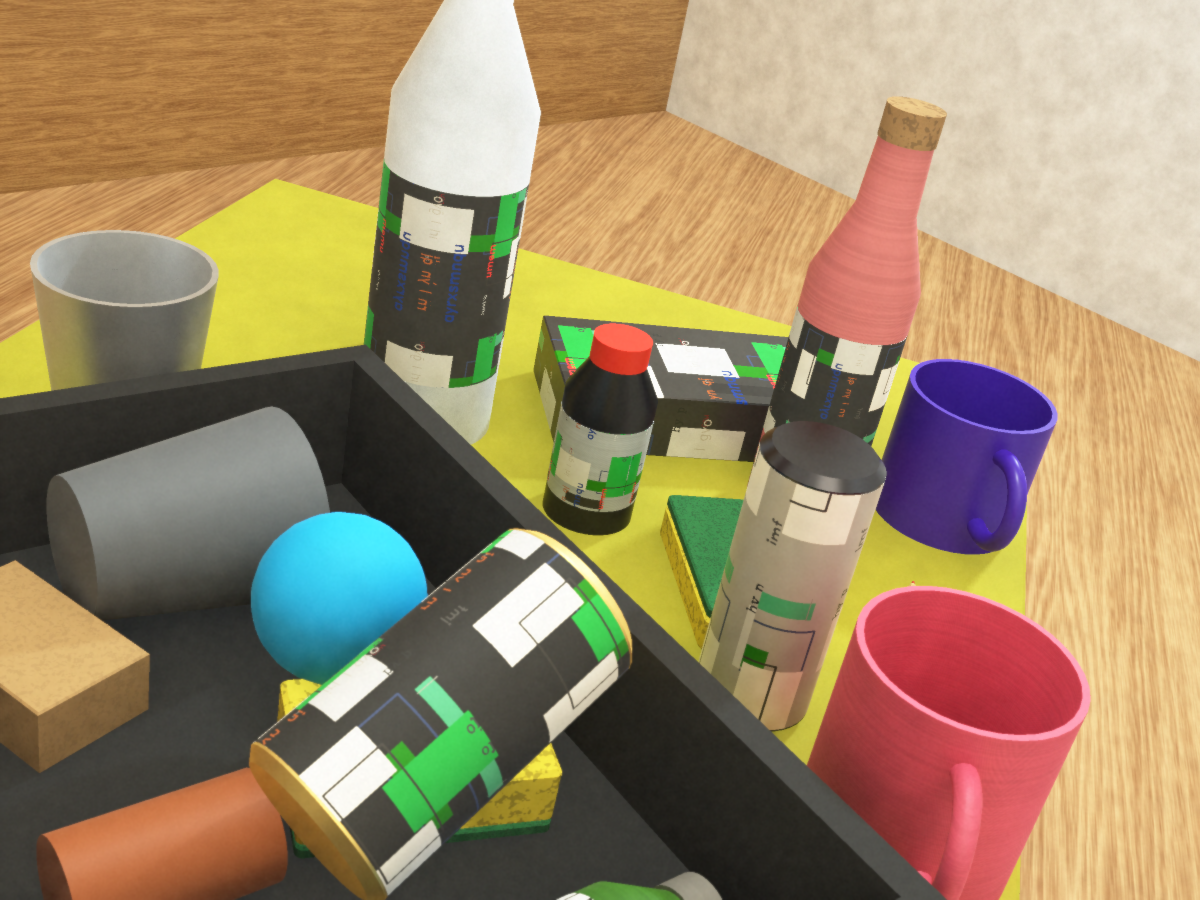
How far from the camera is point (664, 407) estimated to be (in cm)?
79.4

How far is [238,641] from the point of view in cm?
60.3

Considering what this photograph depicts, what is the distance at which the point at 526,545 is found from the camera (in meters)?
0.48

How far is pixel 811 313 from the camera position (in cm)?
72.5

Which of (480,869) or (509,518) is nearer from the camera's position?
(480,869)

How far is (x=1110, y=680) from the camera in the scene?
2092mm

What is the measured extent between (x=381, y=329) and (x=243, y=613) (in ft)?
0.62

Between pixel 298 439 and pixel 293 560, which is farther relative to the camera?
pixel 298 439

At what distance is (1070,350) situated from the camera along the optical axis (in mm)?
3170

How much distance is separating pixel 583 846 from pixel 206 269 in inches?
13.35

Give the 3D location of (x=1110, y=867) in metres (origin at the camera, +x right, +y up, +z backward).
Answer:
(0.638, -0.522, -1.746)

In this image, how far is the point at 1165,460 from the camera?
2771mm

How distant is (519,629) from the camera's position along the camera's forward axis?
0.46m

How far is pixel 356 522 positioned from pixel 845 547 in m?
0.20

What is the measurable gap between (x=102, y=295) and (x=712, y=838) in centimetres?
40.9

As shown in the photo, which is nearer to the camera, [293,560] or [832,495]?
[293,560]

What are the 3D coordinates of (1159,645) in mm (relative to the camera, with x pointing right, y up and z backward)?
(880, -307, -2198)
